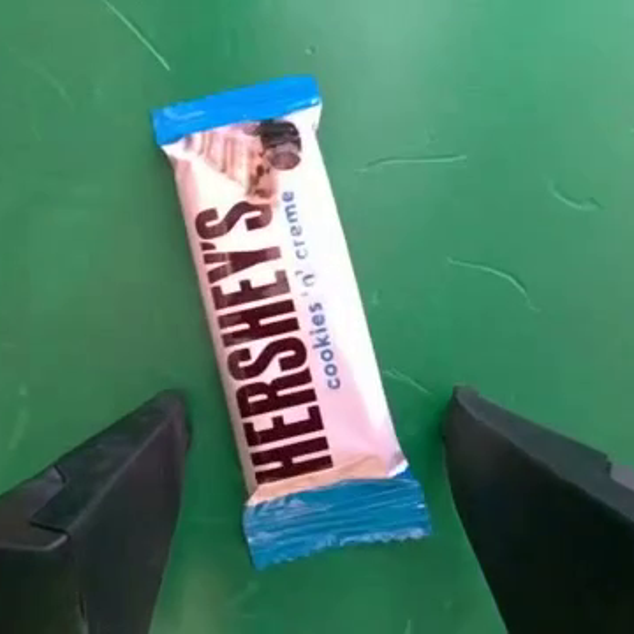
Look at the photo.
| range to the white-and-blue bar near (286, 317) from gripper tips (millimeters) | 23 |
